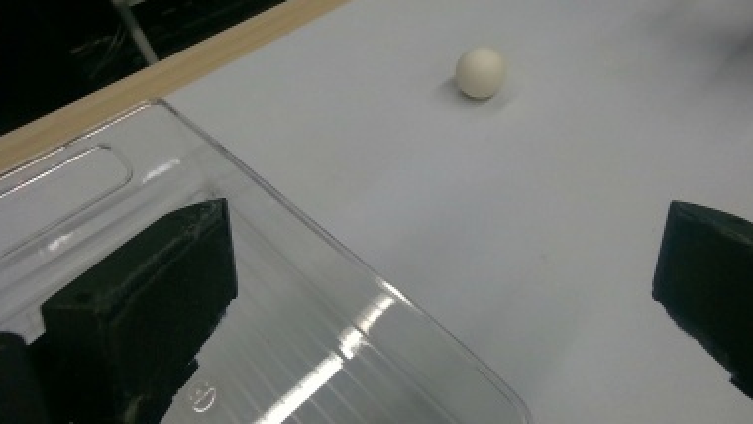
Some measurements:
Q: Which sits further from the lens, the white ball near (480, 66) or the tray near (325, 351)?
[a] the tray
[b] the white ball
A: b
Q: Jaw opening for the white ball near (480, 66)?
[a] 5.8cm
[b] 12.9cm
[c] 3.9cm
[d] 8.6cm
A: c
